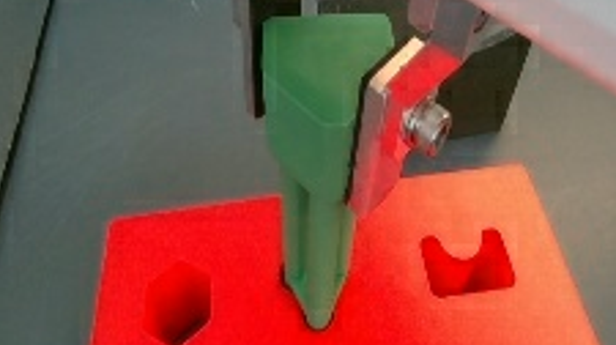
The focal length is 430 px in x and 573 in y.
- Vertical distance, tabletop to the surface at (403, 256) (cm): 5
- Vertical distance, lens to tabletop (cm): 23
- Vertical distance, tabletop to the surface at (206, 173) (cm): 0
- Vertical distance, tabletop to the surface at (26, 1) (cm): 2
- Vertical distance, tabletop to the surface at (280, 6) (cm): 15
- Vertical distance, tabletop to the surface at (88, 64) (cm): 0
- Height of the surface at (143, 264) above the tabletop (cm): 5
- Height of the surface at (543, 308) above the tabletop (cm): 5
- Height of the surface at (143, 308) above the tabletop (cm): 5
